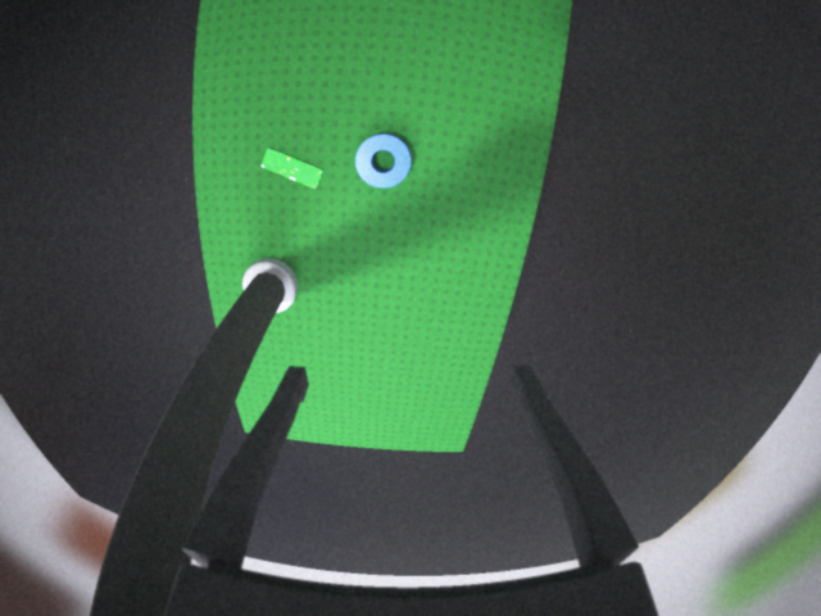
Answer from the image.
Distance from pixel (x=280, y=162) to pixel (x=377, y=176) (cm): 14.0 centimetres
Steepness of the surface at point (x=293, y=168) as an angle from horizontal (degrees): 1°
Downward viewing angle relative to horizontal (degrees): 59°
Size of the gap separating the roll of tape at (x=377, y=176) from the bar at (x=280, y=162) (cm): 4.9 centimetres
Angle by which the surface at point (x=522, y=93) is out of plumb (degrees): 90°
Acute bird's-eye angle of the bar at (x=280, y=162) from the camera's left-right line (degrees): 27°
